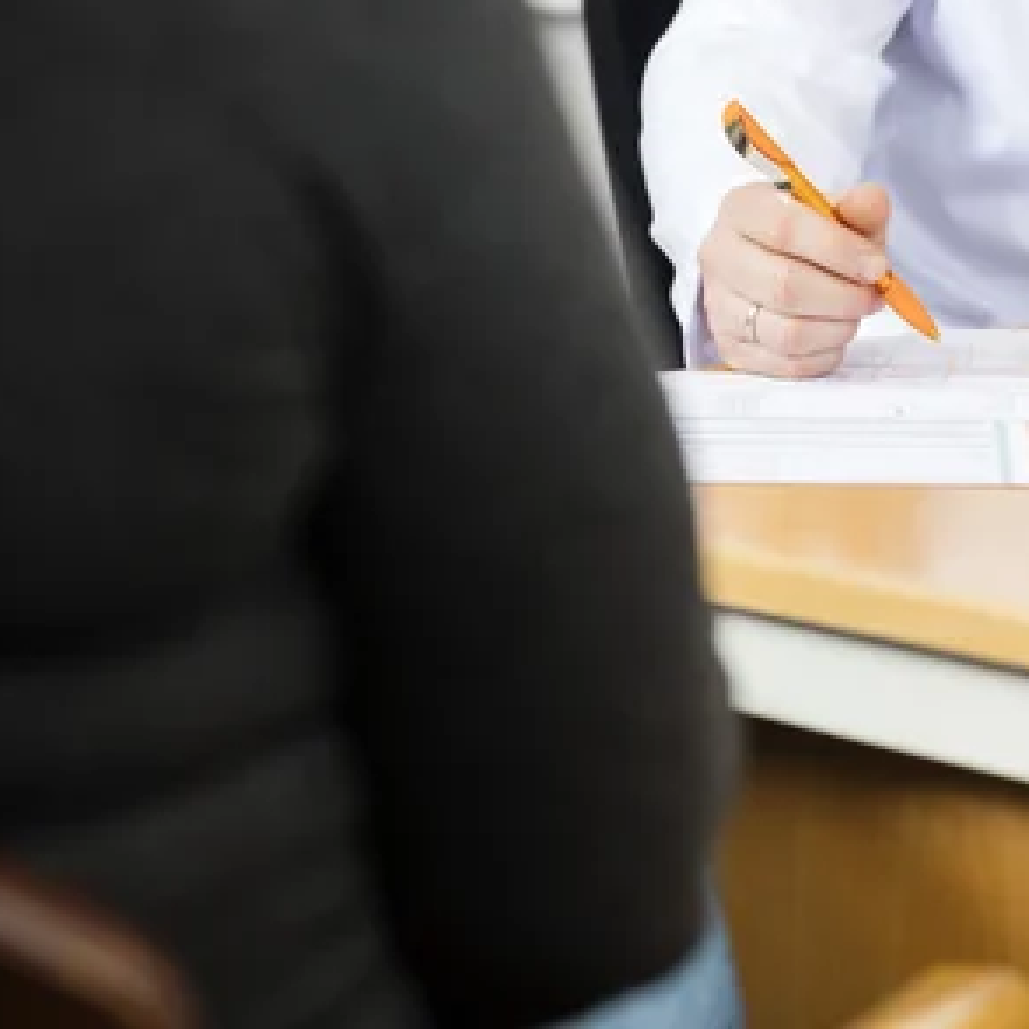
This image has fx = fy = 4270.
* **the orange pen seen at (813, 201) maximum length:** 0.5 feet.
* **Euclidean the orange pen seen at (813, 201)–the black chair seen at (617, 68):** 1.1 feet.
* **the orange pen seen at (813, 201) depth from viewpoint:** 6.6 feet.
